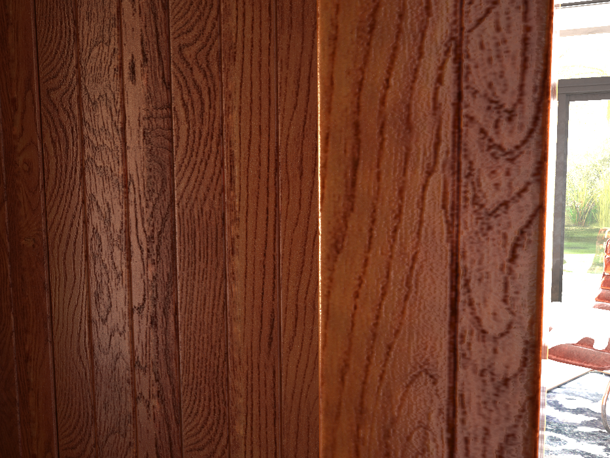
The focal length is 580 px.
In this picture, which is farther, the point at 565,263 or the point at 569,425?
the point at 565,263

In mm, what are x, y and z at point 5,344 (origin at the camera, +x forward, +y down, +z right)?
(1418, 281, -728)

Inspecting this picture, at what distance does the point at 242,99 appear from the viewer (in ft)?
3.61

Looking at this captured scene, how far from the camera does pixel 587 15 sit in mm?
4227

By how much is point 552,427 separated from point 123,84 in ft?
9.23

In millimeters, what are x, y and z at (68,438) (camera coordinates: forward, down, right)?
(1363, 491, -555)

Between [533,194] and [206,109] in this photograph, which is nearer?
[533,194]

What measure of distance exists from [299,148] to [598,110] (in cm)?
397

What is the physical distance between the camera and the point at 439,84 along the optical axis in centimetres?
37

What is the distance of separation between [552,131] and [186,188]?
81 cm

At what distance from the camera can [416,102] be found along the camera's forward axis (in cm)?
38

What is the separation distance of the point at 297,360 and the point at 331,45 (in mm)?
797

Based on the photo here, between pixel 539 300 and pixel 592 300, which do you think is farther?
pixel 592 300

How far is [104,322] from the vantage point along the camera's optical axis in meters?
1.29

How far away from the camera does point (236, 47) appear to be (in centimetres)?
109

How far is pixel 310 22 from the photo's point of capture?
40.6 inches

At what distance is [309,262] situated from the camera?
42.3 inches

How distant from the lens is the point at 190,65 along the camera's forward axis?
3.73ft

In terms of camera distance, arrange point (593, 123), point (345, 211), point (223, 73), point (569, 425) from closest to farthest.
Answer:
point (345, 211)
point (223, 73)
point (569, 425)
point (593, 123)

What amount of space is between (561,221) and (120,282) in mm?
3989

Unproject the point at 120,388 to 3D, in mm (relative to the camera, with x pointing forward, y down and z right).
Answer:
(1285, 352, -408)

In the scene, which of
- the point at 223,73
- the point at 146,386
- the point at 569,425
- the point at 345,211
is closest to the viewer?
the point at 345,211

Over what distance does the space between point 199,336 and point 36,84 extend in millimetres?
675
